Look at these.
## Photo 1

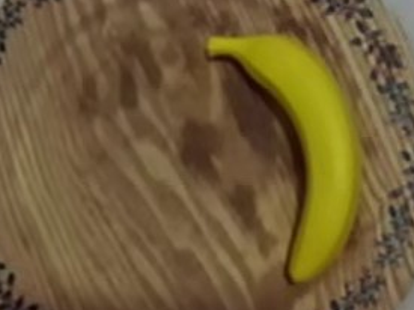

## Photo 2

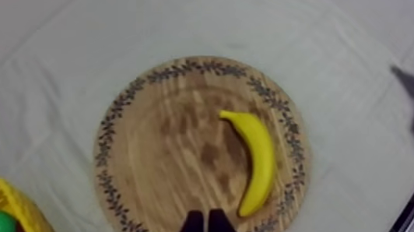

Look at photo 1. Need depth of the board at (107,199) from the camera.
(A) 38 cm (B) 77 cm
(A)
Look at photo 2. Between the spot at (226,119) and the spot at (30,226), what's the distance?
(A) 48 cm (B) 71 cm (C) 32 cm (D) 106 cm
(C)
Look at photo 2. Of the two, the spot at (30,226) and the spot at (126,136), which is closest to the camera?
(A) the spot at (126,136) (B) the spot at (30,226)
(B)
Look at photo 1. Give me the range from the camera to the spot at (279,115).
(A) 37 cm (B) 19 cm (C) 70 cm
(A)
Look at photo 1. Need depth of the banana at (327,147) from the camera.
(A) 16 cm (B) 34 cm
(B)
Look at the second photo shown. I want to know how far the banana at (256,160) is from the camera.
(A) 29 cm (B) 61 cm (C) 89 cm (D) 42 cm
(D)
